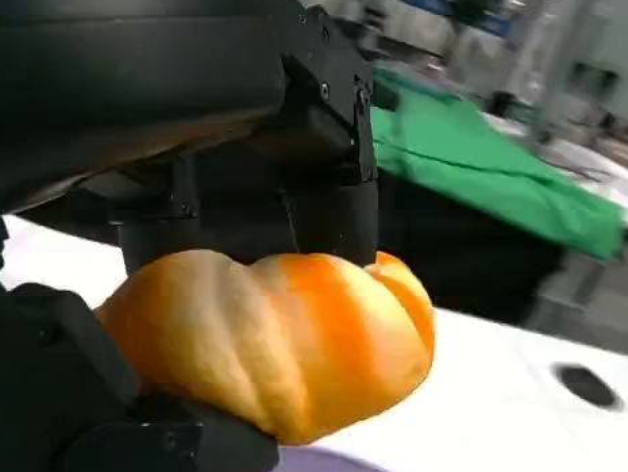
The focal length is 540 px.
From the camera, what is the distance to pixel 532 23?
510.2cm

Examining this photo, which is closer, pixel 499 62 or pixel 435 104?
pixel 435 104

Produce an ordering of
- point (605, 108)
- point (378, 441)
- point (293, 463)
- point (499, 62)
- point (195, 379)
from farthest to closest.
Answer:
point (499, 62) → point (605, 108) → point (378, 441) → point (293, 463) → point (195, 379)

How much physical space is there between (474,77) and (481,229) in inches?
193.50

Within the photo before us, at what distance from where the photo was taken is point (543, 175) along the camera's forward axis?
2.527ft

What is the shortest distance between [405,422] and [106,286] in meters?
0.24

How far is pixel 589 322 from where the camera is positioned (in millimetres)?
803

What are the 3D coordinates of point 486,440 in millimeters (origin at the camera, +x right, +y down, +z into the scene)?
(119, 141, 364)

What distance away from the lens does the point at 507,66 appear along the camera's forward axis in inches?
205.69

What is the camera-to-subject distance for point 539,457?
0.36m

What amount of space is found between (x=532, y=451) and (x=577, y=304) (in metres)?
0.47

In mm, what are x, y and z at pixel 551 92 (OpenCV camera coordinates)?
(547, -331, 1254)

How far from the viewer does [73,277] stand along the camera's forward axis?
392 millimetres

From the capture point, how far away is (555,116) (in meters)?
1.28

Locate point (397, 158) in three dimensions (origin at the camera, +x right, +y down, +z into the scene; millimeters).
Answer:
(107, -99, 697)

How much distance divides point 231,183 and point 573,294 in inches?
20.04

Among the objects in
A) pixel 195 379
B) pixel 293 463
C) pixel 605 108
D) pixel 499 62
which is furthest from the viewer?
pixel 499 62

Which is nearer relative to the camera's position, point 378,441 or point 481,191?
point 378,441

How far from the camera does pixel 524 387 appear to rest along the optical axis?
44.3 centimetres

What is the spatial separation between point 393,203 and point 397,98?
0.39 m

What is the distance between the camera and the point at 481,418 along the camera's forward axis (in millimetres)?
386

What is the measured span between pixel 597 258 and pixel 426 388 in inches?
18.26

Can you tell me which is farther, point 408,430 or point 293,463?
point 408,430
